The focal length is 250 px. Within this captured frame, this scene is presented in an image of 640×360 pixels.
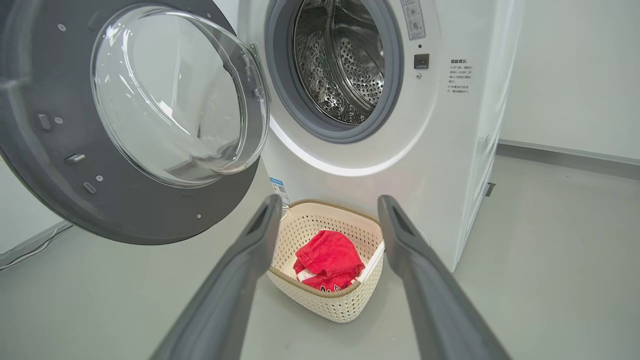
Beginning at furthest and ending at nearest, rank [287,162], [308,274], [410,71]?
[287,162], [308,274], [410,71]

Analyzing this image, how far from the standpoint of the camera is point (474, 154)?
1.229ft

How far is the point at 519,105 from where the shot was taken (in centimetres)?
74.8

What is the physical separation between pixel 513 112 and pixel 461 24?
654 millimetres

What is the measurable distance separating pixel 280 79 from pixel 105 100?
36.0 cm

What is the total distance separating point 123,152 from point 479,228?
77.8 cm

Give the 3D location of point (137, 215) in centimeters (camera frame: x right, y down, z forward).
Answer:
(-24.4, 2.1, 32.3)

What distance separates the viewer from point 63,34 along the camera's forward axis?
240 millimetres

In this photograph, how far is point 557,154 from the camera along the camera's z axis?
78.5 centimetres

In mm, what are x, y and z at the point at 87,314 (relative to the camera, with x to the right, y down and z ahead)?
(-627, 310, 632)

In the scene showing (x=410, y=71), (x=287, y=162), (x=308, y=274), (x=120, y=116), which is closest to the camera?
(x=120, y=116)

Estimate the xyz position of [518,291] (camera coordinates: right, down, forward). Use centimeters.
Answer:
(41.6, 19.1, 49.4)

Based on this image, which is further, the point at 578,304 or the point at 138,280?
the point at 138,280

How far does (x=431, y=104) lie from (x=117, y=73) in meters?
0.433

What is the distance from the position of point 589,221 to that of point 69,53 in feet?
3.447

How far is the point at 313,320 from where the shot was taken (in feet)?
1.739

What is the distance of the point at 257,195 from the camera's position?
0.974m

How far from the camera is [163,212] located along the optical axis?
361 millimetres

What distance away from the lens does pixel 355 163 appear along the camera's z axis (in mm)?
542

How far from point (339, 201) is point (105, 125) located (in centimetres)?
46.2

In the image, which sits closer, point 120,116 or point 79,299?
point 120,116

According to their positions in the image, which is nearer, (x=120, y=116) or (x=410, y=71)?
(x=120, y=116)

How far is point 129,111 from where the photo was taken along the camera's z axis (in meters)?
0.302
